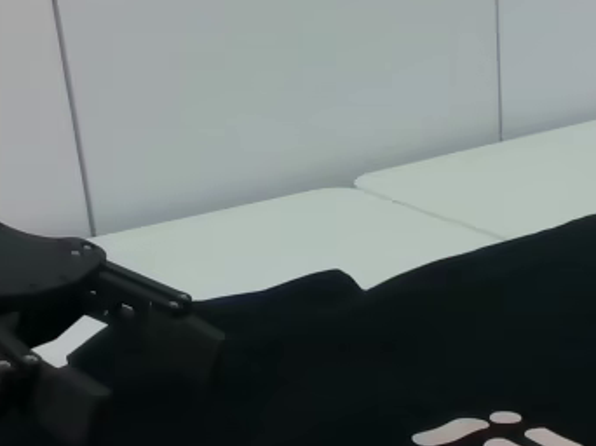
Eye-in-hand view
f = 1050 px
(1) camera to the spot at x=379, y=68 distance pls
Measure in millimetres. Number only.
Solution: 893
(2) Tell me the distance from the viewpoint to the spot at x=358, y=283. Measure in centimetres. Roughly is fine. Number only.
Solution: 62
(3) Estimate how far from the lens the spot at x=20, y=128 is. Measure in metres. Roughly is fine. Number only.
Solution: 0.77
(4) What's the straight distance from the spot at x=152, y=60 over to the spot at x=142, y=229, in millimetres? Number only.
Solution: 127
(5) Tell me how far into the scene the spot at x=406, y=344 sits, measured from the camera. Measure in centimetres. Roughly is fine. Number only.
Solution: 54
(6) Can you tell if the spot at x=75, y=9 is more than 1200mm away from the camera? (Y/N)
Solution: N
